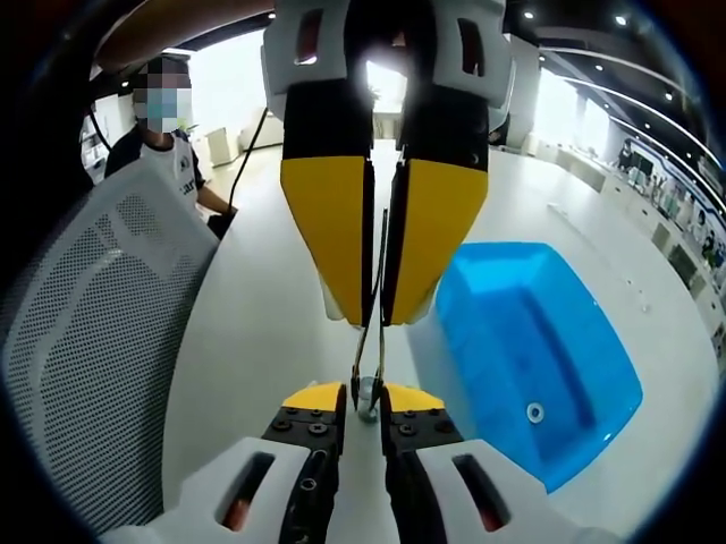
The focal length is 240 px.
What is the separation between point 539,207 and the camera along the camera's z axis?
0.351 meters

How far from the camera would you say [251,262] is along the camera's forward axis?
0.765ft

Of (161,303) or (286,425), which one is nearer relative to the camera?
(286,425)

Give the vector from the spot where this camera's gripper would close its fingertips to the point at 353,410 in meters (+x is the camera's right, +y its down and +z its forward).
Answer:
(-0.011, 0.020, 0.005)

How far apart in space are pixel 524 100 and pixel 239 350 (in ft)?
14.071

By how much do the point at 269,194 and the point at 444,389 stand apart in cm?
37.5

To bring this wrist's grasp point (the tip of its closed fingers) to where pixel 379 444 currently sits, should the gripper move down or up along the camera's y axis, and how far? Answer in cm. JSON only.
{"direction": "down", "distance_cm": 3.6}

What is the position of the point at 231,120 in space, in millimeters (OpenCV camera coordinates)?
(-2316, -2716, 3028)

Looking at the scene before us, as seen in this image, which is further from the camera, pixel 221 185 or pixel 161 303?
pixel 221 185

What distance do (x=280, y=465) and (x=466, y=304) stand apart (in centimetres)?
12.5

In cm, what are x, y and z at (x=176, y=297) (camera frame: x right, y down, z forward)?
(-19.6, 2.1, 19.1)

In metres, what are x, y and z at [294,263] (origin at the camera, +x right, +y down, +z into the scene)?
(-0.071, -0.013, 0.231)

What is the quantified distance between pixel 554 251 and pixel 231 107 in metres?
4.634

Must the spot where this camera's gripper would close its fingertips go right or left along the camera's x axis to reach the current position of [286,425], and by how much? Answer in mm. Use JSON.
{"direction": "left", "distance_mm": 30}

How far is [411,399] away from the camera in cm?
8.6

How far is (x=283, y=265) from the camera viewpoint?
0.229 meters

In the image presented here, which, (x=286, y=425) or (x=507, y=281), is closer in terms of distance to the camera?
(x=286, y=425)

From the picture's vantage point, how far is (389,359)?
0.514 ft

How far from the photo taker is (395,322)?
0.069m

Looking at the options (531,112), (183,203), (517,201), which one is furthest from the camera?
(531,112)

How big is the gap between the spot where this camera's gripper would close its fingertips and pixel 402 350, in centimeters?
4.4

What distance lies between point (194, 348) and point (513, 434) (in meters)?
0.224

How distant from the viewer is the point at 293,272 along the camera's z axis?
0.727ft

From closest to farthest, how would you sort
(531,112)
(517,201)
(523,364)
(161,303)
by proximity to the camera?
(523,364) → (161,303) → (517,201) → (531,112)

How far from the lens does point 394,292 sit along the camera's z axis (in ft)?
0.214

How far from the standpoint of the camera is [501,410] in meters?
0.093

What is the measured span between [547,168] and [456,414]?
3.146 ft
